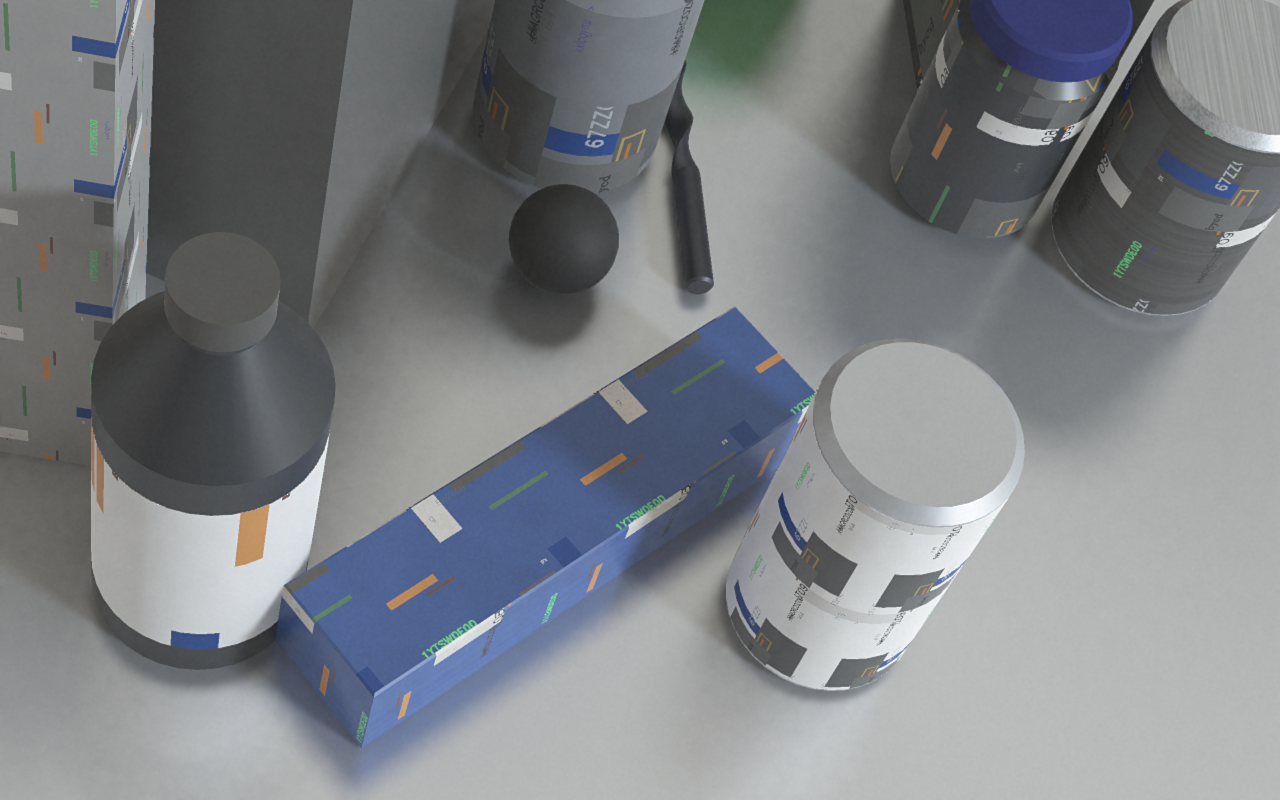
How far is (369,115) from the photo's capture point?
0.73 m

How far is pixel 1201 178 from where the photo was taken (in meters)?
0.80

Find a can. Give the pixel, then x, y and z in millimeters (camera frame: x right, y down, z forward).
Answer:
(1179, 161), at (192, -85, 802)

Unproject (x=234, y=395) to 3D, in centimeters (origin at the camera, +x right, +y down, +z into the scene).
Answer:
(-11.0, -0.1, 60.9)

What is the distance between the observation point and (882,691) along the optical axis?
76.1 centimetres

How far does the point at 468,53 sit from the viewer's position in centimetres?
86.3

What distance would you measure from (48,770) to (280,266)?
18.3 cm

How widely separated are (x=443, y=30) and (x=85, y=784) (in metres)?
0.29

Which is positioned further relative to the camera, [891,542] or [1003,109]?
[1003,109]

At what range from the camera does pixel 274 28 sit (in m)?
0.67

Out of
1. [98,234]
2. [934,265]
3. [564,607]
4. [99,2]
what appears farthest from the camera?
[934,265]

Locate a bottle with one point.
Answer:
[206,457]

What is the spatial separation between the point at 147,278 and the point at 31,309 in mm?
120

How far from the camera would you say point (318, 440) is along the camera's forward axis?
0.64 m

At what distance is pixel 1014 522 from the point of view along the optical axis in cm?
80.9

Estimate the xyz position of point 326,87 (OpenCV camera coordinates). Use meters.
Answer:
(-0.094, -0.094, 0.677)

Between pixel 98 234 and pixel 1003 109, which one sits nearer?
pixel 98 234

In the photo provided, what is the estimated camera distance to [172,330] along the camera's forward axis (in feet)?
1.98

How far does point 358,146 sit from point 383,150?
44 millimetres
